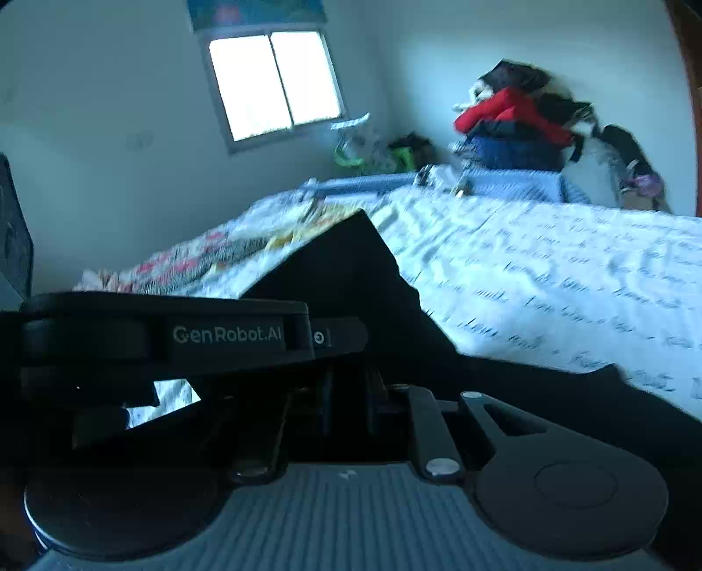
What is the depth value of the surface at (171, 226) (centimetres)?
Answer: 229.0
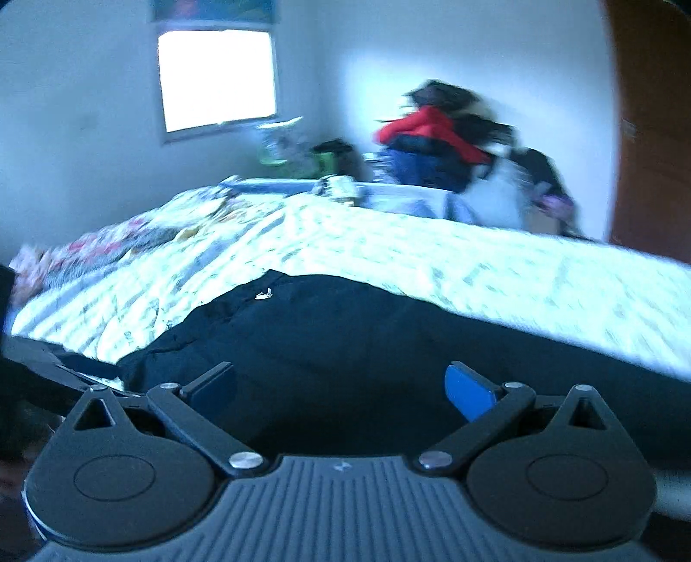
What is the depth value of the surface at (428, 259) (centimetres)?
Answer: 57.0
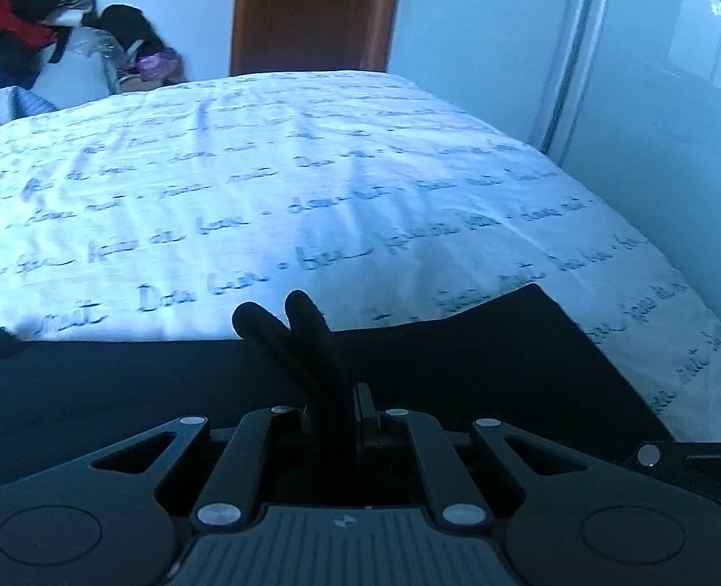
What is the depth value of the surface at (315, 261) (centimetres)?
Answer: 26.9
